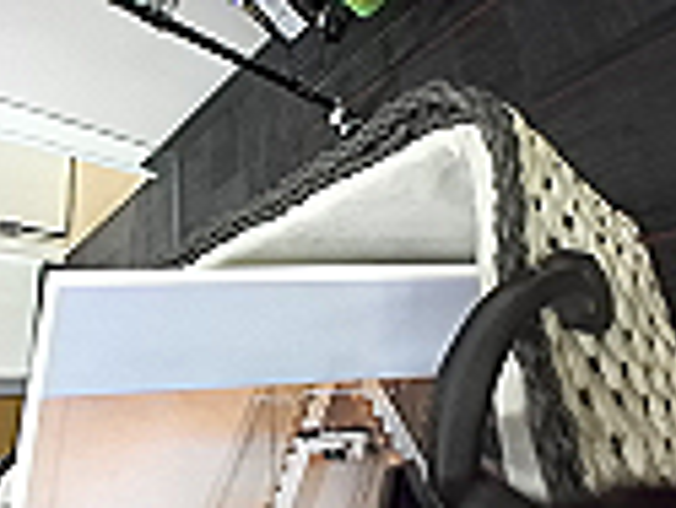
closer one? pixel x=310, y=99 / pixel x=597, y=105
pixel x=597, y=105

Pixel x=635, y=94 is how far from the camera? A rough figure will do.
81 centimetres

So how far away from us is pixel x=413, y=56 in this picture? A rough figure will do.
119 centimetres

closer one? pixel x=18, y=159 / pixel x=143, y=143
pixel x=143, y=143

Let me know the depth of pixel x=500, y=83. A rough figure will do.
100 centimetres

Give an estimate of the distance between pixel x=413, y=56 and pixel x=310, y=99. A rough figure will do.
28 centimetres

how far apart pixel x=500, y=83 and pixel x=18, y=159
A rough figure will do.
306 centimetres

